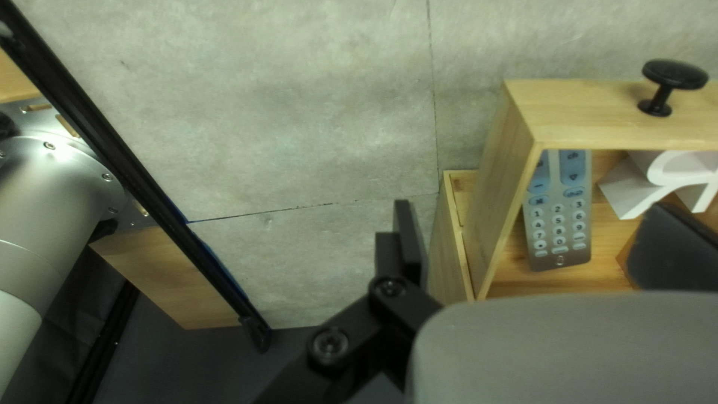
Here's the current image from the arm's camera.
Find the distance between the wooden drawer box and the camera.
313mm

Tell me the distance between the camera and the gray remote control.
291mm

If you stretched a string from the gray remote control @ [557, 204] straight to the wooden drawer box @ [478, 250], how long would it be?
66mm

